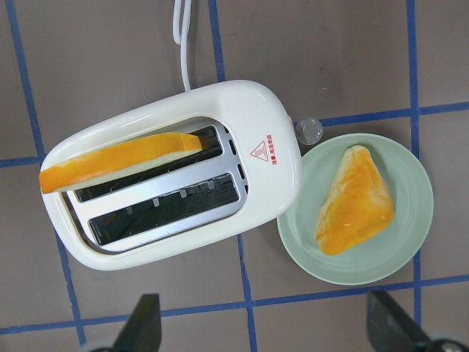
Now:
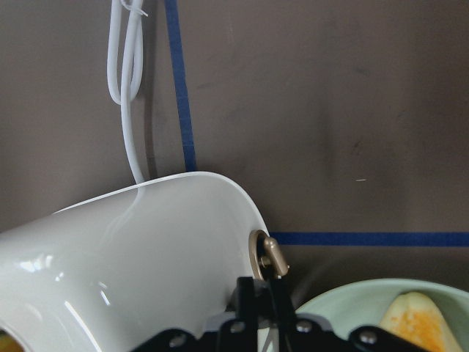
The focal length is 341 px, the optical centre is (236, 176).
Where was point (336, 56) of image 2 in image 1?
[310, 19]
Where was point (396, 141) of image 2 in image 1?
[341, 66]
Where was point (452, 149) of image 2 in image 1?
[367, 69]
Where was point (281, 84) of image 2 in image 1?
[280, 34]
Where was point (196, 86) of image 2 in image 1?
[227, 35]
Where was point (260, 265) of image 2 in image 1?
hidden
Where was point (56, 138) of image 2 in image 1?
[113, 72]
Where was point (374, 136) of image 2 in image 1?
[330, 64]
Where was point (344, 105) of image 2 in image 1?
[314, 46]
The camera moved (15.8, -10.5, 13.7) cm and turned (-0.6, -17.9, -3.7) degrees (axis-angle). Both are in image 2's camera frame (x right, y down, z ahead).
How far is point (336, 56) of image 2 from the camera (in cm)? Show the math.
In image 1: (310, 19)
Lens distortion: small
With the camera's turn undone = (310, 19) rotated by (0.6, 17.9, 3.7) degrees = (447, 2)
Disparity in x = 447 - 336 = 111 px
Pixels from centre = 447 - 236 = 211 px
Depth = (focal length * move right - pixels from centre * move ahead) / disparity = (341 * 15.8 - 211 * 13.7) / 111 = (5387.8 - 2890.7) / 111 = 2497.1 / 111 = 22.5 cm
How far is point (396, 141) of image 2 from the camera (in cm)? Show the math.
In image 1: (341, 66)
Lens distortion: small
With the camera's turn undone = (341, 66) rotated by (0.6, 17.9, 3.7) degrees = (484, 55)
Disparity in x = 484 - 396 = 88 px
Pixels from centre = 484 - 236 = 248 px
Depth = (focal length * move right - pixels from centre * move ahead) / disparity = (341 * 15.8 - 248 * 13.7) / 88 = (5387.8 - 3397.6) / 88 = 1990.2 / 88 = 22.6 cm
